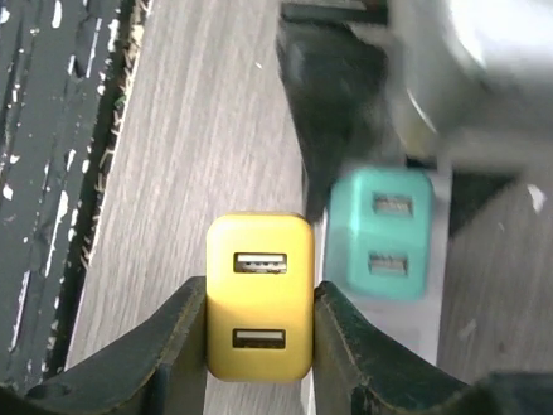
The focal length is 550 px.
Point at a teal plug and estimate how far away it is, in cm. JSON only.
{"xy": [377, 241], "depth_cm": 16.5}
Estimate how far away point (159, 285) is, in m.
0.255
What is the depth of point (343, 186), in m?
0.174
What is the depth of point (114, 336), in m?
0.257
